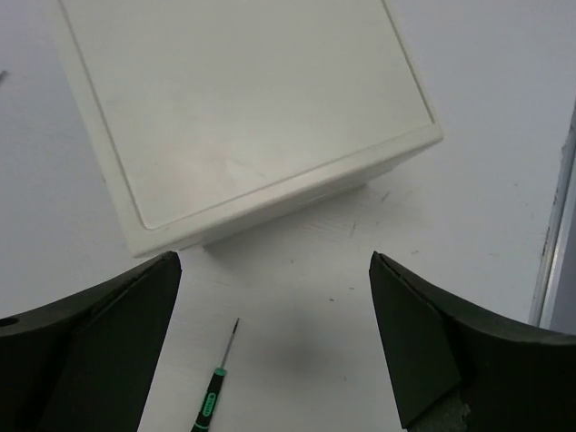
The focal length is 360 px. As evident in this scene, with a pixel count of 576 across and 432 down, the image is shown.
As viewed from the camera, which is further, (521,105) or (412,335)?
(521,105)

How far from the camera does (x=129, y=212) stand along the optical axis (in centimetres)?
17.5

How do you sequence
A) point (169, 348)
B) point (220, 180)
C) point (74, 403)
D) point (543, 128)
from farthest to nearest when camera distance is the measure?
point (543, 128)
point (169, 348)
point (220, 180)
point (74, 403)

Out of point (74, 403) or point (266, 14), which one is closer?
point (74, 403)

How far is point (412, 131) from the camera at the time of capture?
0.601 feet

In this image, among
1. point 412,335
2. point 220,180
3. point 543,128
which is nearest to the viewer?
point 412,335

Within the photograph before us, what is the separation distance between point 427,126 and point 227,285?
0.225m

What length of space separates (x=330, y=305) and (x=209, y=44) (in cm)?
24.2

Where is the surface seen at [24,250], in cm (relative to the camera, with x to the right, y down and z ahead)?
(-24.4, 3.2, 32.7)

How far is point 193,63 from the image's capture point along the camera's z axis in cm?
18.2

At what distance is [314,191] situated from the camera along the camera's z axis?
0.200 metres

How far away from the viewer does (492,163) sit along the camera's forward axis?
1.141ft

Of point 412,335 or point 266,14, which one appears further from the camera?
point 266,14

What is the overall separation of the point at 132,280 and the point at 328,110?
12.6 centimetres

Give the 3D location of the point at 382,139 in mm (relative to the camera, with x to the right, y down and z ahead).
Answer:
(49, -39, 183)

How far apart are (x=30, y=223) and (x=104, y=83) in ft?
0.731

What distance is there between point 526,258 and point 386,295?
29.5cm

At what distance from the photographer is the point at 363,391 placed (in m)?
0.329

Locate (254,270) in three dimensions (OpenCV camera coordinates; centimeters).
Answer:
(-3.1, 5.2, 33.3)

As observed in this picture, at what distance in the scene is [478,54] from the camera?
35.5 cm

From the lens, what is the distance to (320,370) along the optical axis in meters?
0.329

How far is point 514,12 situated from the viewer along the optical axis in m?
0.359

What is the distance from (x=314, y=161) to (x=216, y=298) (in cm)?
19.9
